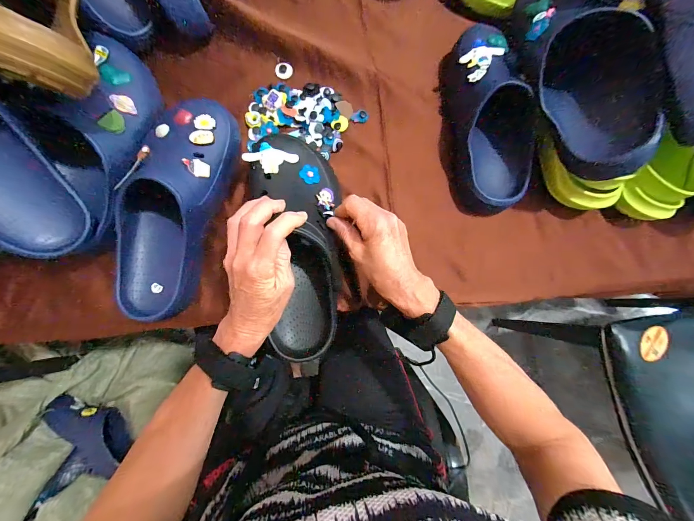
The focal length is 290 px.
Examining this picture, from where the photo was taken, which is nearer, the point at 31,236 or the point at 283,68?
the point at 31,236

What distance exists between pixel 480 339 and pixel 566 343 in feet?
2.798

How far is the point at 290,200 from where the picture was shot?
1.129 ft

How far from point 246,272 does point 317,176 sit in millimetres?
154

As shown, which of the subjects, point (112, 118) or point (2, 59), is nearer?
point (2, 59)

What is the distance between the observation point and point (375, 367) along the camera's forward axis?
0.524 metres

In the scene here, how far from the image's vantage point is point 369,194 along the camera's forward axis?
0.412m

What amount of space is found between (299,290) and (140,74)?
35.6 cm

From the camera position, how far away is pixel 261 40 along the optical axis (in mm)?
428

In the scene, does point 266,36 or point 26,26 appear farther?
point 266,36

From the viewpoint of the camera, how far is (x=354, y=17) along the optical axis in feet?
1.485

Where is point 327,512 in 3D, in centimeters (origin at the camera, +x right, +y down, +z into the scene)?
(-1.4, 18.4, 21.4)

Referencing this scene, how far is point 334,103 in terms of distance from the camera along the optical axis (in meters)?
0.428

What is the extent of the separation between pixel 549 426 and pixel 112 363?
97.3 centimetres

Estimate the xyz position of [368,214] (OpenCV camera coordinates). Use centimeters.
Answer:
(2.2, -4.7, 30.2)

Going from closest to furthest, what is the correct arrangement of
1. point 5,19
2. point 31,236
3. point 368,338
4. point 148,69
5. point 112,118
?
point 5,19
point 31,236
point 112,118
point 148,69
point 368,338

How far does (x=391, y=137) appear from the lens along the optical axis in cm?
43.4

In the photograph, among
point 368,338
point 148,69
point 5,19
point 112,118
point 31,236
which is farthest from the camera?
point 368,338

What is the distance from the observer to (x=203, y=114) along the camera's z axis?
358 mm

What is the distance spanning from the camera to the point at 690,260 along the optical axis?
1.444 ft

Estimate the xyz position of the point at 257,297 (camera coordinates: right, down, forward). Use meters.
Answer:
(-0.087, 0.036, 0.285)

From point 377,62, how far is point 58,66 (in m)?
0.378

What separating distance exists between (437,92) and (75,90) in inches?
17.21
